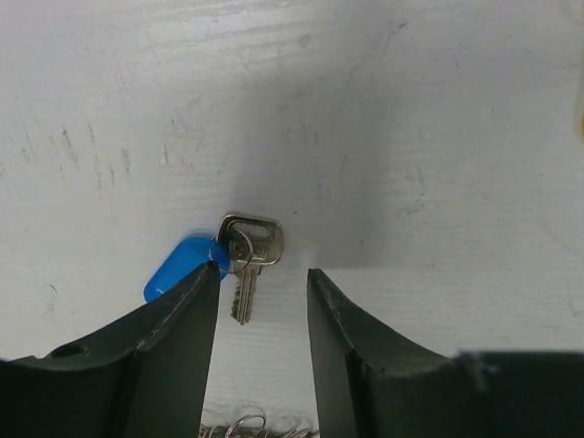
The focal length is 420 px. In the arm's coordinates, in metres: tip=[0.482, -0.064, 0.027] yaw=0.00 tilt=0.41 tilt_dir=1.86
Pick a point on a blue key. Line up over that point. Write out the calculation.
Blue key: at (198, 249)
Where the gripper would land: (266, 257)
Offset right in the picture ≈ -0.025 m
Offset up in the picture ≈ 0.004 m
Picture right, in the arm's axes = (cos(yaw), sin(yaw)) = (cos(0.00), sin(0.00)) = (1.000, 0.000)
Picture up, in the arm's axes = (-sin(yaw), cos(yaw)) = (0.000, 1.000)
Move = offset right × picture right + offset up × picture up = -0.025 × (1.000, 0.000) + 0.004 × (0.000, 1.000) = (-0.025, 0.004) m
New position = tip + move = (0.482, -0.064) + (-0.025, 0.004) = (0.457, -0.060) m
Distance to move = √((-0.025)² + 0.004²) = 0.025 m
Lined up already (within 0.02 m)? 0.025 ≥ 0.02, so no
